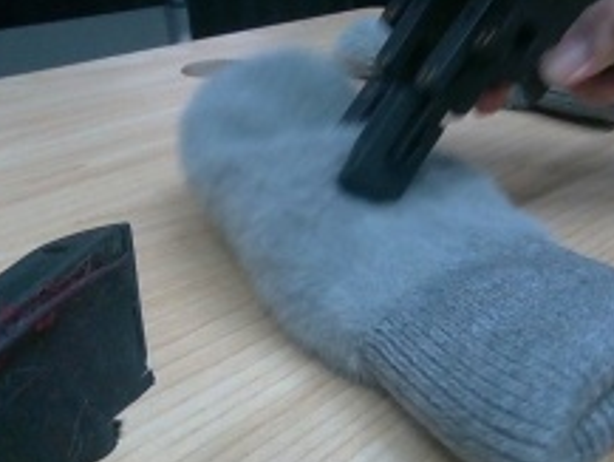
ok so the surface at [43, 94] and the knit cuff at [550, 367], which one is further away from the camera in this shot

The surface at [43, 94].

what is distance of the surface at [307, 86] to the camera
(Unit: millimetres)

244 millimetres.

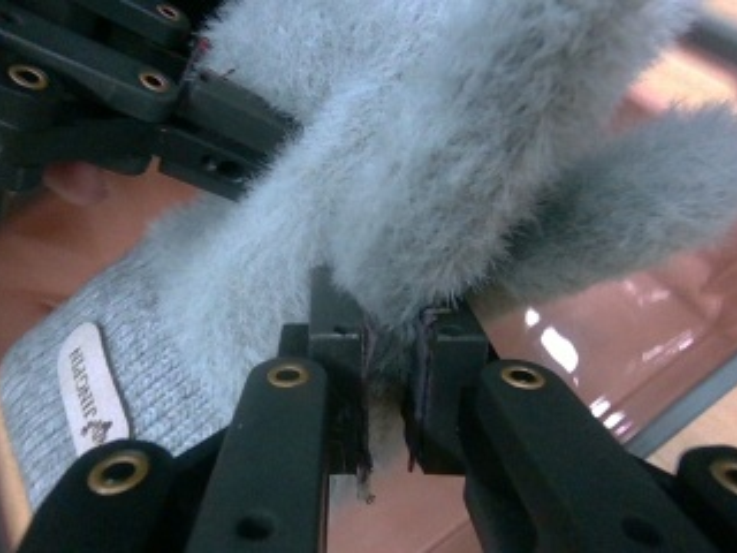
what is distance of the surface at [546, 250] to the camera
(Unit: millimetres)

92 millimetres.

